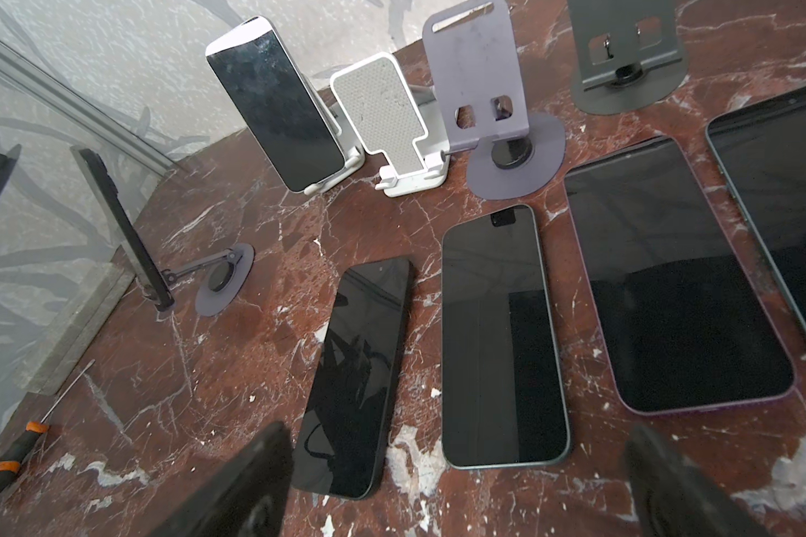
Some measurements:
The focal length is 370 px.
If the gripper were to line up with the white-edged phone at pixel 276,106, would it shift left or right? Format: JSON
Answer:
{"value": "left"}
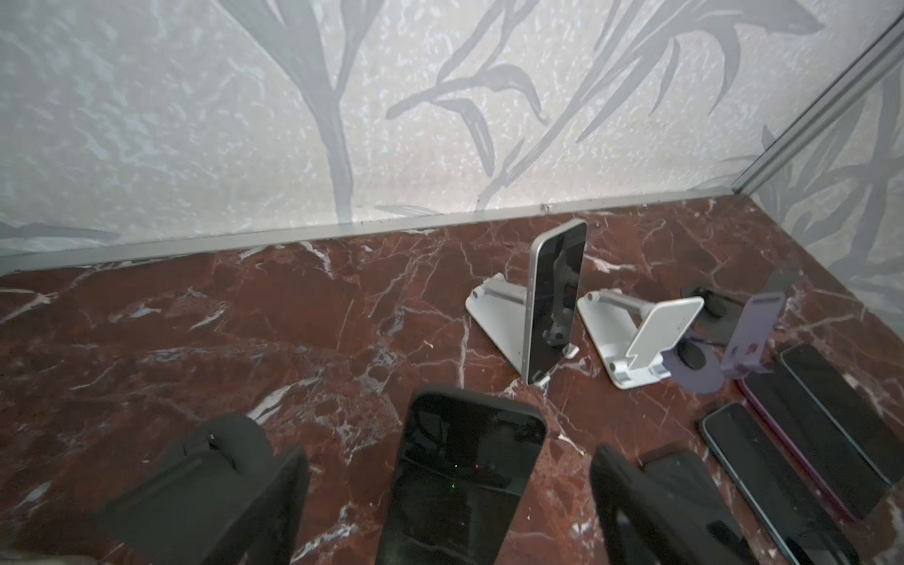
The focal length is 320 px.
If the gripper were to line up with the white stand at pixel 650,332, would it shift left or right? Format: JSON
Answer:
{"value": "right"}
